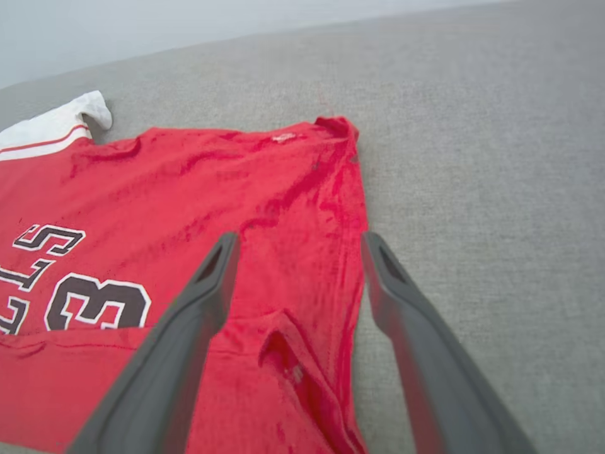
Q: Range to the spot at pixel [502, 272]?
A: 17.1 cm.
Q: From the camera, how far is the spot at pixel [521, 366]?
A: 14.9 cm.
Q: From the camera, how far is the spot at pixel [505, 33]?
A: 29.2 cm.
